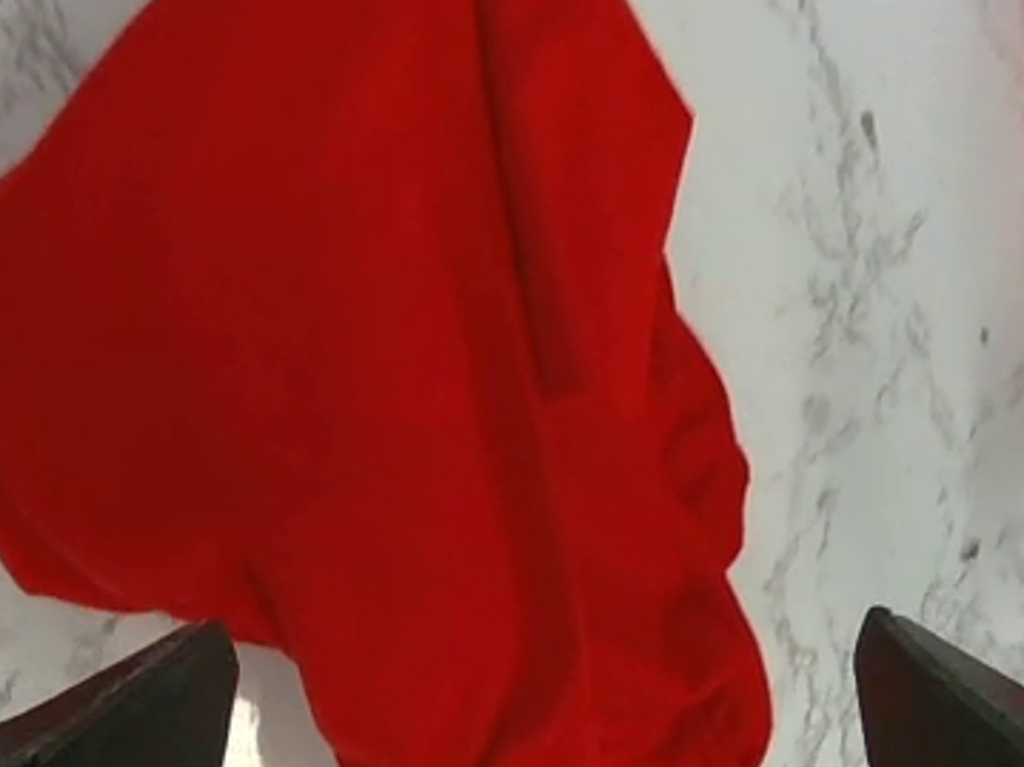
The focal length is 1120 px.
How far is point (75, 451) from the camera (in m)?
0.210
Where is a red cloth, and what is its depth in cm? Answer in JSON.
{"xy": [303, 349], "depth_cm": 22.5}
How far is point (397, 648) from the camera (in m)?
0.235
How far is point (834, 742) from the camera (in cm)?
39.6
